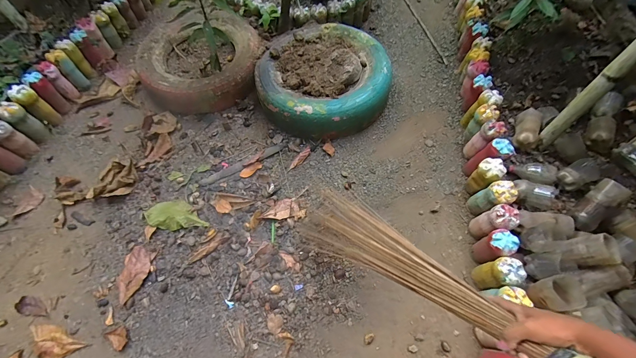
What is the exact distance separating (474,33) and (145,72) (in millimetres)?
1660

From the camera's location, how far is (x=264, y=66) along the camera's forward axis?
1.416 meters

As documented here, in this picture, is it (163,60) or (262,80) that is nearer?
(262,80)

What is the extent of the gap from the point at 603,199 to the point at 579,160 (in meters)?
0.216

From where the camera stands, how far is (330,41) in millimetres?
1482

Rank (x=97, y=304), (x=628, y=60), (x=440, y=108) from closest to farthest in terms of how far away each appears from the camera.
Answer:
(x=628, y=60) < (x=97, y=304) < (x=440, y=108)

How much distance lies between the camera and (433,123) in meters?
1.425

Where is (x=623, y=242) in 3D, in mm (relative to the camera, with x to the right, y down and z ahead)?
(1067, 221, 1005)

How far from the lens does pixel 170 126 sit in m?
1.460

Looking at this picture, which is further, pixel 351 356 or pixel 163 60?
pixel 163 60

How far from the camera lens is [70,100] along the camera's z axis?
59.05 inches

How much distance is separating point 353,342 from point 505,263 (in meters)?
0.572

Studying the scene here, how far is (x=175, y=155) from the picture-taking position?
1361 millimetres

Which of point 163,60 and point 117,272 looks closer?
point 117,272

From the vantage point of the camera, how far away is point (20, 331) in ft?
3.507

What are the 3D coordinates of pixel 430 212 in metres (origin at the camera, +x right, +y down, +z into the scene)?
(0.476, 0.141, 1.223)

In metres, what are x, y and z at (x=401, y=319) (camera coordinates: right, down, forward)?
(0.300, 0.507, 1.038)

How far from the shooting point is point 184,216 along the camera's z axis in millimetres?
1174

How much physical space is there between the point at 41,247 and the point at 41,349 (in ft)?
1.322

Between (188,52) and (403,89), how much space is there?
120.0 cm

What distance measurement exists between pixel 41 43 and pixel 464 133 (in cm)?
214.6

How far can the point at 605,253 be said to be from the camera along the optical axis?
0.896 m

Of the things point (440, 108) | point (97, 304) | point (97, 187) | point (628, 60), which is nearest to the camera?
point (628, 60)
